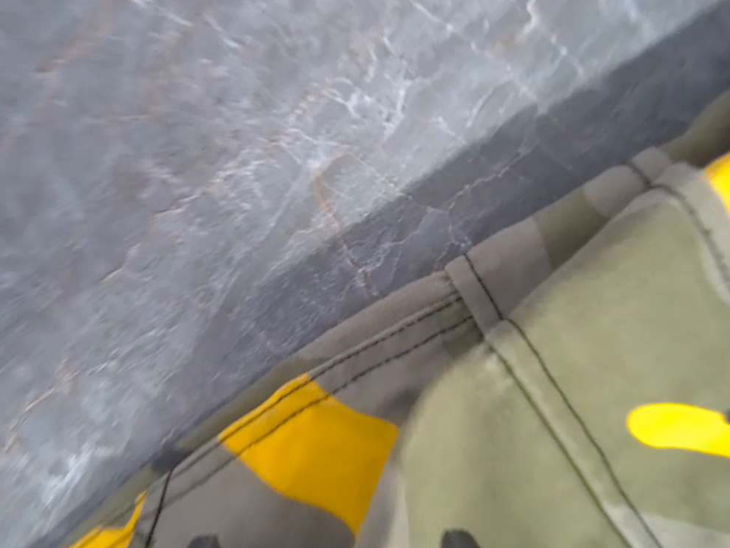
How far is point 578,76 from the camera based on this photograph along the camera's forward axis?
15.9cm

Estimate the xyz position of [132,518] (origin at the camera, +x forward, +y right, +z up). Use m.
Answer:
(0.174, -0.085, -0.084)

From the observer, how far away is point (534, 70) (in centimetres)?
15.8

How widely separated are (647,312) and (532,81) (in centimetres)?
7.1

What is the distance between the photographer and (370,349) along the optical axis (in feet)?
0.546

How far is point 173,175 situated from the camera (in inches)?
6.21

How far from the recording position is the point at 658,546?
14.5cm

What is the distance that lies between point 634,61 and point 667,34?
0.036 ft

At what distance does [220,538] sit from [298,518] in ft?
0.097

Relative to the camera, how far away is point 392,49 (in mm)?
155

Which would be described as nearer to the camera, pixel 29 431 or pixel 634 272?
pixel 634 272

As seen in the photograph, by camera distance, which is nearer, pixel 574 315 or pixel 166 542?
pixel 574 315

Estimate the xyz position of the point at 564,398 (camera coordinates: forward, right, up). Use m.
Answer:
(0.139, 0.053, -0.031)

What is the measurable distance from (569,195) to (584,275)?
37mm

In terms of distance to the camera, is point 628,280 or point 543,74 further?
point 543,74

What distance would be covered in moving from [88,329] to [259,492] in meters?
0.080

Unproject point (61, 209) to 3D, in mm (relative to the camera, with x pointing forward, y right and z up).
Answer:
(157, -101, 20)

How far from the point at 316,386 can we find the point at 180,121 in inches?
3.62

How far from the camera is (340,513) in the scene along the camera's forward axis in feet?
0.535

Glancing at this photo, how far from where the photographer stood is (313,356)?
169 mm

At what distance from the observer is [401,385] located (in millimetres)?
165
